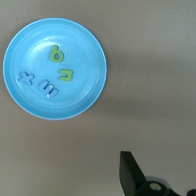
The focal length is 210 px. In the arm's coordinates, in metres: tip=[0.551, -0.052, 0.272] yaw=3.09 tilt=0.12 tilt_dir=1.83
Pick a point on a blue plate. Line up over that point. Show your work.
Blue plate: pixel (82, 96)
Where the gripper would land: (60, 86)
Offset right in the picture ≈ 0.044 m
Offset up in the picture ≈ -0.020 m
Picture right, in the arm's axes = (cos(yaw), sin(yaw)) = (cos(3.09), sin(3.09)) = (-0.999, 0.052)
Picture up, in the arm's axes = (-sin(yaw), cos(yaw)) = (-0.052, -0.999)
Move = offset right · picture right + offset up · picture up = 0.044 · (-0.999, 0.052) + (-0.020) · (-0.052, -0.999) = (-0.043, 0.022) m
Target = tip + move = (0.551, -0.052) + (-0.043, 0.022) = (0.508, -0.030) m
Length of the move = √((-0.043)² + 0.022²) = 0.048 m
Lined up before the move (within 0.02 m)? 0.048 ≥ 0.02, so no
